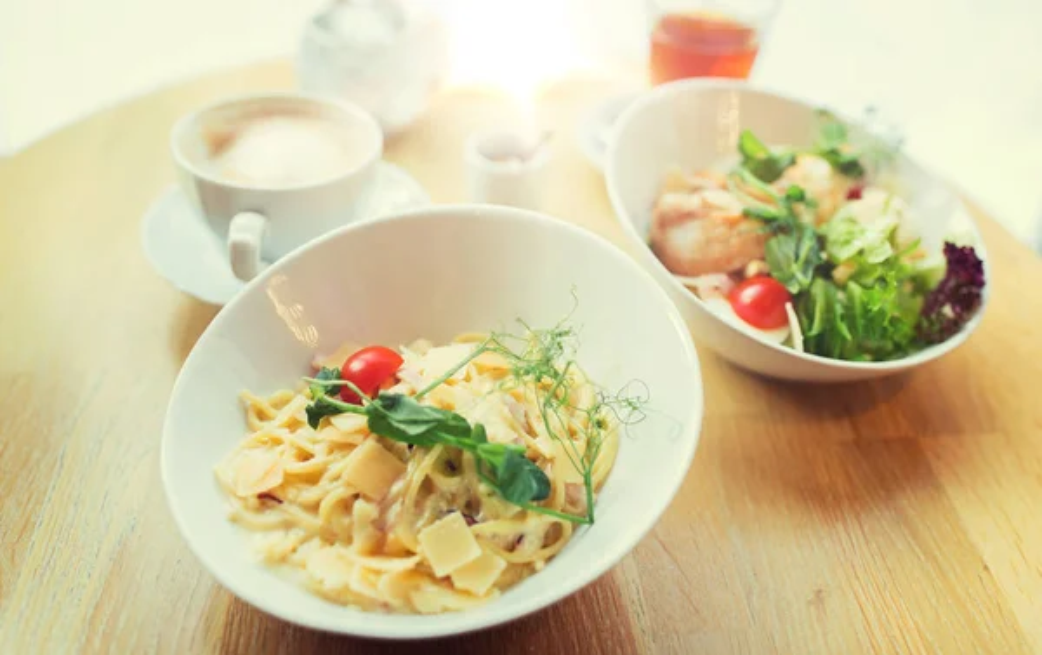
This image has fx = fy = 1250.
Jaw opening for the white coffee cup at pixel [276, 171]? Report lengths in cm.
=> About 9.8 cm, judging by the image.
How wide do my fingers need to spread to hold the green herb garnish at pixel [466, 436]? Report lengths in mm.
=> Around 57 mm across.
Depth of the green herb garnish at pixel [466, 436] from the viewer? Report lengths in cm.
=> Estimated at 46.3 cm.
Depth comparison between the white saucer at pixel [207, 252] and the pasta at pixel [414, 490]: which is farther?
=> My answer is the white saucer.
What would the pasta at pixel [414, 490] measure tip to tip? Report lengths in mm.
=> That's around 147 mm.
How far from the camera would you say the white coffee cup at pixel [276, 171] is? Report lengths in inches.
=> Depth: 23.9 in.
